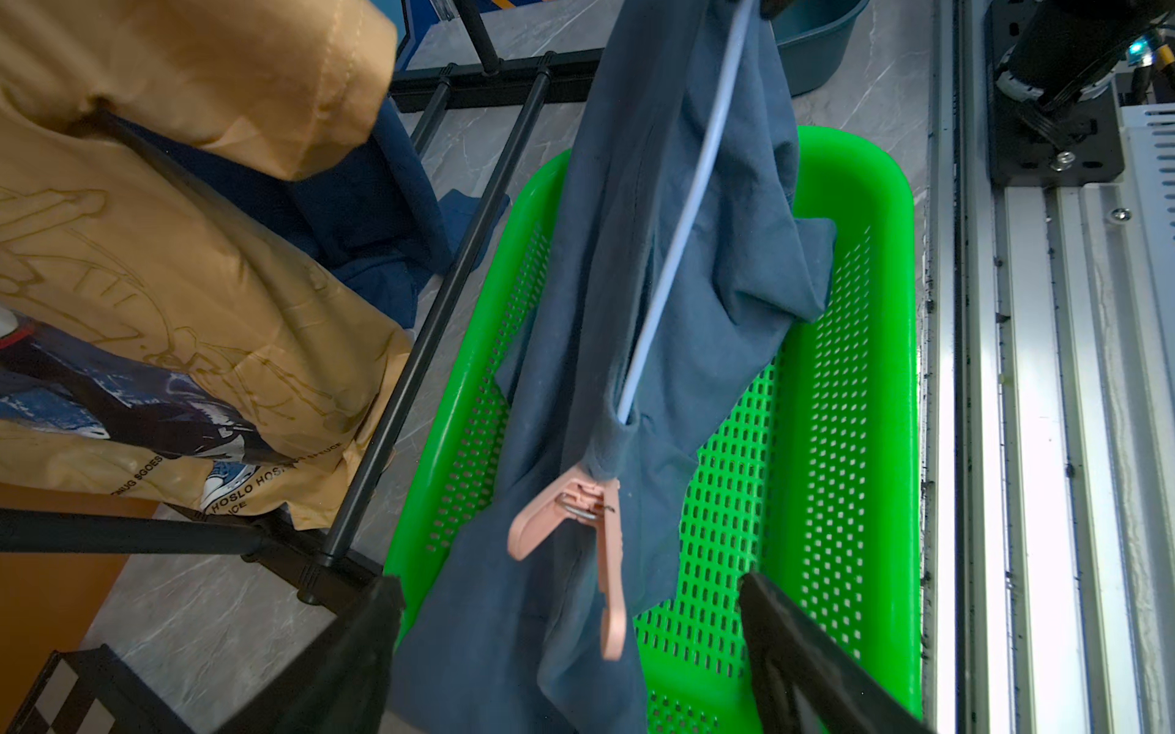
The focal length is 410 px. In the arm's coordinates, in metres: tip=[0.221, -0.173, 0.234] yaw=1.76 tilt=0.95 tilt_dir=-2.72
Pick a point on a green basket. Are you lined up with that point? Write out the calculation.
Green basket: at (801, 498)
Spot straight below the gripper: (673, 577)
Error right in the image ≈ 0.087 m
Error up in the image ≈ 0.042 m
Image right, in the arm's axes = (cos(yaw), sin(yaw)) = (cos(1.76), sin(1.76)) = (-0.188, 0.982)
Image up, in the arm's axes = (-sin(yaw), cos(yaw)) = (-0.982, -0.188)
Move = error right * image right + error up * image up = 0.087 * (-0.188, 0.982) + 0.042 * (-0.982, -0.188) = (-0.058, 0.078) m
New position = tip + move = (0.221, -0.173) + (-0.058, 0.078) = (0.163, -0.095) m
Length of the move = sqrt((-0.058)^2 + 0.078^2) = 0.097 m
Lined up (within 0.02 m)? 0.097 >= 0.02, so no
